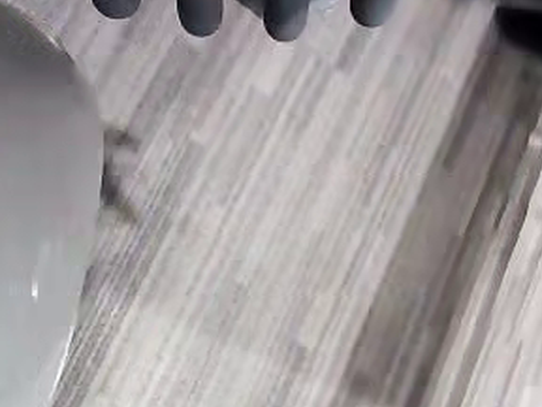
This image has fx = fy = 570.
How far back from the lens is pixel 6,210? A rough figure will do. 118 mm
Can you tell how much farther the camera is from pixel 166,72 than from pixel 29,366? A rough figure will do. 506 mm
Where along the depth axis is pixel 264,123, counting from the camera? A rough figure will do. 698 mm
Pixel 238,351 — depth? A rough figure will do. 706 mm
